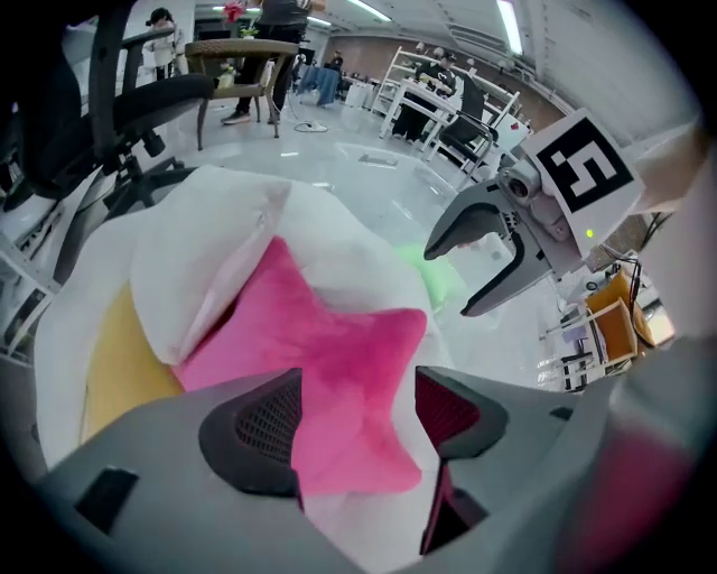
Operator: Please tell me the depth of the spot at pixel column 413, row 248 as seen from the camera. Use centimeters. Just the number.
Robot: 50.7
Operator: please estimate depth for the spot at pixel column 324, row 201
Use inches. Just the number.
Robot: 12.6
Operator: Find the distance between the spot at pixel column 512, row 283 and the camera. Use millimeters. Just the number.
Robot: 127
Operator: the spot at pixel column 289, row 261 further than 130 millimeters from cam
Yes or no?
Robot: yes
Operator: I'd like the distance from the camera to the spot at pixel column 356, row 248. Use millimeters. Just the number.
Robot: 304
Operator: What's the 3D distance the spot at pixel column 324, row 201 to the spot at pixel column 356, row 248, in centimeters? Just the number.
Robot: 12.5
